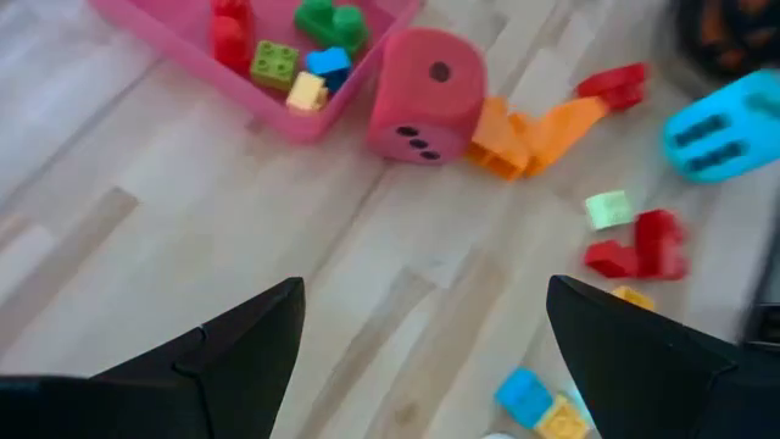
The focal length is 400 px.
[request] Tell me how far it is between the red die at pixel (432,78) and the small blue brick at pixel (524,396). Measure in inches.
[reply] 10.0 inches.
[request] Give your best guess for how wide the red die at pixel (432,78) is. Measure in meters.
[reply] 0.076 meters.
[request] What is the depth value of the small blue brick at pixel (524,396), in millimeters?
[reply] 306 millimeters.
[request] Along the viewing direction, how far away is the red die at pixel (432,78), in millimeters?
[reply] 289 millimeters.
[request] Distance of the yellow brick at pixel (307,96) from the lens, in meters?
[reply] 0.316 meters.
